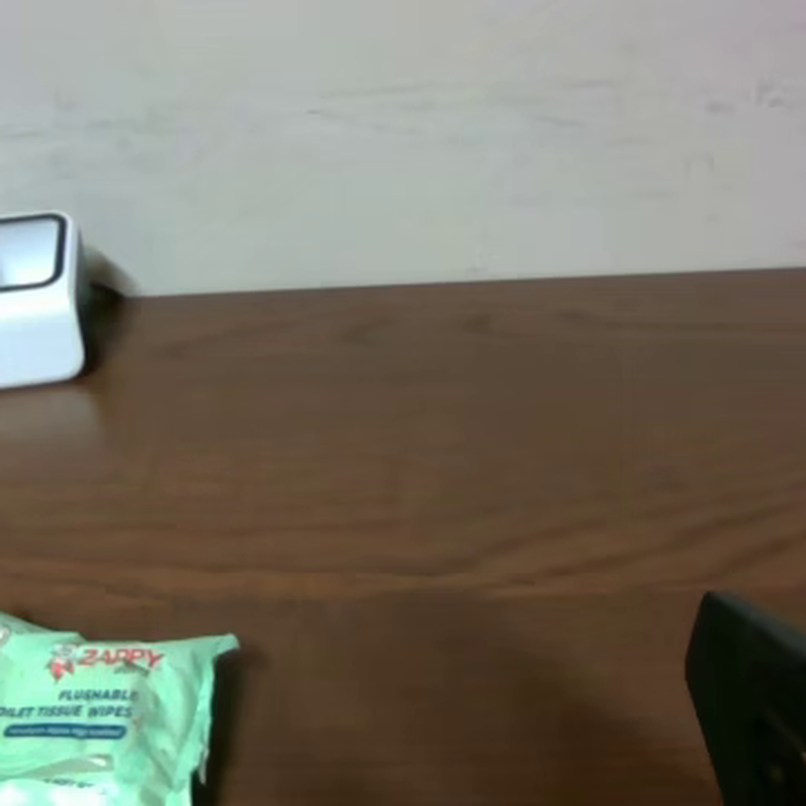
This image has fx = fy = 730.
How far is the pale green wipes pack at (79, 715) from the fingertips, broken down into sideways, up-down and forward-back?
left by 7.9 cm; down by 12.5 cm; forward by 10.4 cm

